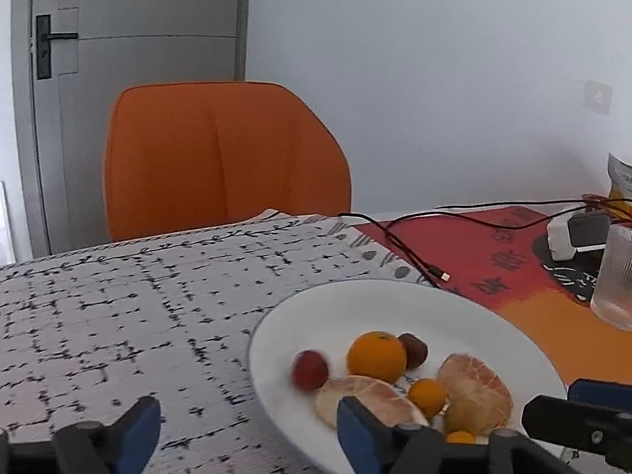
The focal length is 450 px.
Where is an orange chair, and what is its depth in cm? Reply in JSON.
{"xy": [226, 158], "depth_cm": 76.8}
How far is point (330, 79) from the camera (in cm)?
118.8
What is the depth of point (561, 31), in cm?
55.5
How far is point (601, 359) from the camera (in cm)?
32.6
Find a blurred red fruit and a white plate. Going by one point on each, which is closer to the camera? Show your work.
Blurred red fruit: at (310, 370), depth ≈ 26.2 cm
White plate: at (465, 307), depth ≈ 31.3 cm
Comparison: 26.2 < 31.3
Closer to the camera: blurred red fruit
